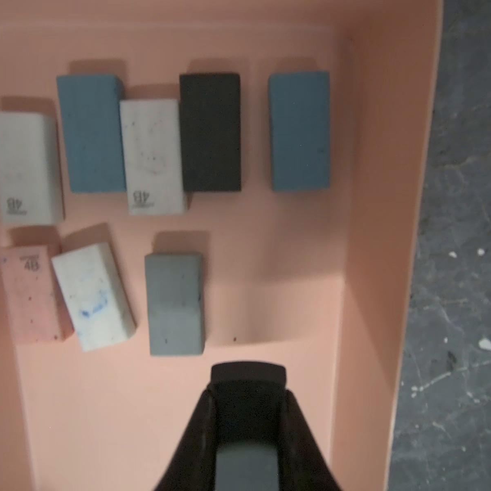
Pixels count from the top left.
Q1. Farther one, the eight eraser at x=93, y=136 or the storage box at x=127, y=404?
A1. Of the two, the eight eraser at x=93, y=136 and the storage box at x=127, y=404, the farther is the storage box.

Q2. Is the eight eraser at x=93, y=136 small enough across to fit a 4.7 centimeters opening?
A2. yes

